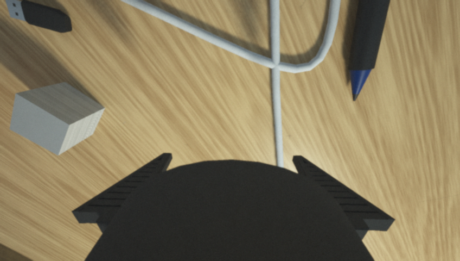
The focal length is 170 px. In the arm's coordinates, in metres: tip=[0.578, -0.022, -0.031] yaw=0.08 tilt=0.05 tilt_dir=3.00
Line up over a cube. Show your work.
Cube: at (55, 116)
Going straight down, the gripper lands at: (235, 125)
Gap right in the image ≈ -0.127 m
Gap up in the image ≈ 0.019 m
Image right, in the arm's axes = (cos(yaw), sin(yaw)) = (cos(0.08), sin(0.08)) = (0.997, 0.080)
Image up, in the arm's axes = (-sin(yaw), cos(yaw)) = (-0.080, 0.997)
Move = gap right * image right + gap up * image up = -0.127 * (0.997, 0.080) + 0.019 * (-0.080, 0.997) = (-0.128, 0.009) m
Goal = tip + move = (0.578, -0.022) + (-0.128, 0.009) = (0.450, -0.013) m
Distance to move = sqrt((-0.128)^2 + 0.009^2) = 0.128 m
Already lined up (within 0.02 m)? 0.128 >= 0.02, so no
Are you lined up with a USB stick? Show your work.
USB stick: at (39, 15)
Going straight down, the gripper lands at: (235, 125)
Gap right in the image ≈ -0.137 m
Gap up in the image ≈ 0.082 m
Image right, in the arm's axes = (cos(yaw), sin(yaw)) = (cos(0.08), sin(0.08)) = (0.997, 0.080)
Image up, in the arm's axes = (-sin(yaw), cos(yaw)) = (-0.080, 0.997)
Move = gap right * image right + gap up * image up = -0.137 * (0.997, 0.080) + 0.082 * (-0.080, 0.997) = (-0.143, 0.071) m
Goal = tip + move = (0.578, -0.022) + (-0.143, 0.071) = (0.435, 0.049) m
Distance to move = sqrt((-0.143)^2 + 0.071^2) = 0.160 m
Lined up (within 0.02 m)? 0.160 >= 0.02, so no
